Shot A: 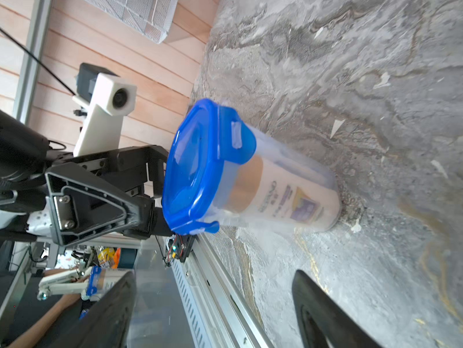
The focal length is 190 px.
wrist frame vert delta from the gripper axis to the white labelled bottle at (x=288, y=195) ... Up: 1 cm
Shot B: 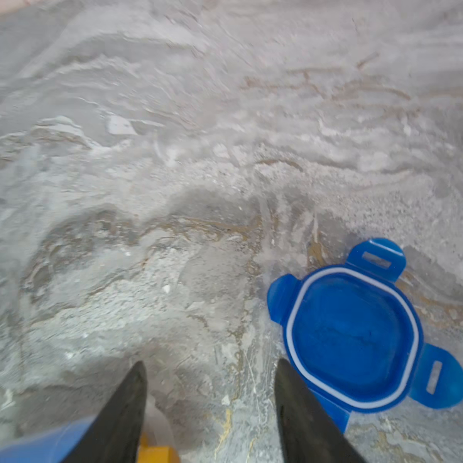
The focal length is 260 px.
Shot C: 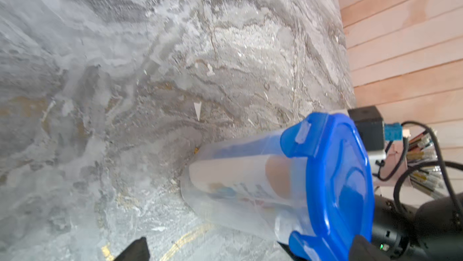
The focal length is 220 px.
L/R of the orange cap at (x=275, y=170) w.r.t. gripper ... Right
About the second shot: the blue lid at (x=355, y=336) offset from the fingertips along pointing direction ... 7 cm
